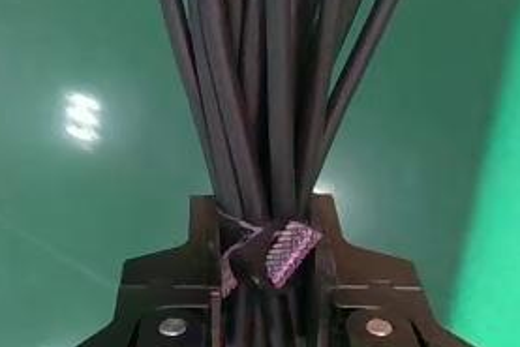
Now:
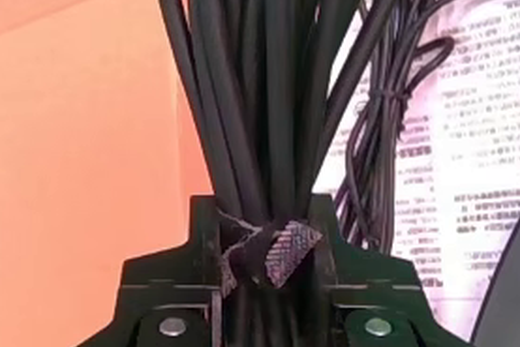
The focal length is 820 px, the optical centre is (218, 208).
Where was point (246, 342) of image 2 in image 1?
moved
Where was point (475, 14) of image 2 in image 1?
out of view
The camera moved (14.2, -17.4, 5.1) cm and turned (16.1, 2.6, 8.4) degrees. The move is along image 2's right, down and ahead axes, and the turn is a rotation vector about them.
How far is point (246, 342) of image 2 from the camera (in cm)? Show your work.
Same point in image 1: it moved, so can't triangulate
Depth ≈ 15.1 cm
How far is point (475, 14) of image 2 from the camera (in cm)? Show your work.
Same point in image 1: out of view, so can't triangulate
Depth ≈ 27.2 cm
